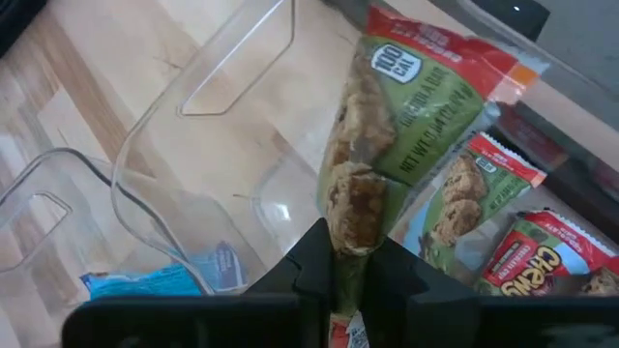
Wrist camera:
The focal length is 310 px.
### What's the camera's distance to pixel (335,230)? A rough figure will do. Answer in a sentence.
The camera is 0.08 m from pixel (335,230).

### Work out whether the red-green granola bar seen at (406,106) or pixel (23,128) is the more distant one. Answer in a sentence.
Pixel (23,128) sits farther back.

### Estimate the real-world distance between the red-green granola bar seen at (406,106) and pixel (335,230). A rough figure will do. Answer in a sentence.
I get 0.04 m.

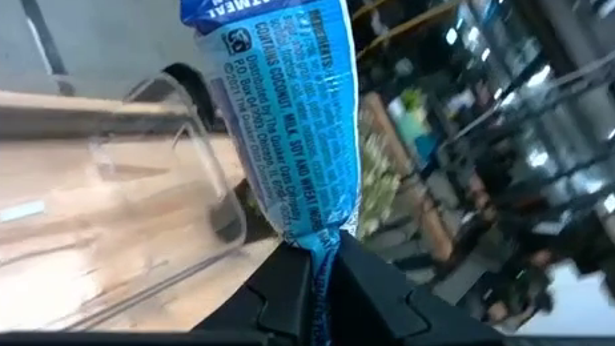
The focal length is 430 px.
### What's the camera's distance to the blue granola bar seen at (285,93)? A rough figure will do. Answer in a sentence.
The camera is 0.09 m from the blue granola bar seen at (285,93).

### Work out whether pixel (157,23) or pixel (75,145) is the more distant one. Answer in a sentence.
Pixel (157,23) sits farther back.

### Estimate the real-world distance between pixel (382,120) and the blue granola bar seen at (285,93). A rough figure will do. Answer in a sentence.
I get 1.88 m.

